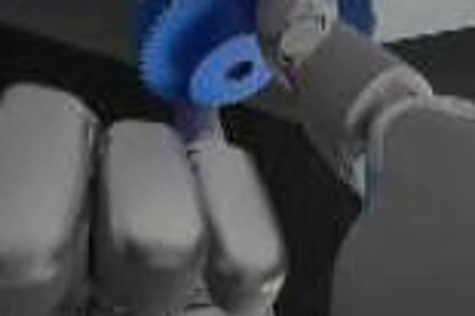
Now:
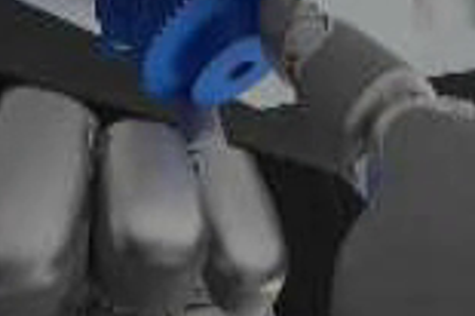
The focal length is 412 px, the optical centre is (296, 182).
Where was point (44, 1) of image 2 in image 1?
out of view
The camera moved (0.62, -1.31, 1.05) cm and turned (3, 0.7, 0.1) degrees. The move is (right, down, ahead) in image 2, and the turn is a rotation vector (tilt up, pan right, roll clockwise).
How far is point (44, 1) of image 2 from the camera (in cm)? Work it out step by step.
Same point in image 1: out of view, so can't triangulate
Depth: about 14.6 cm
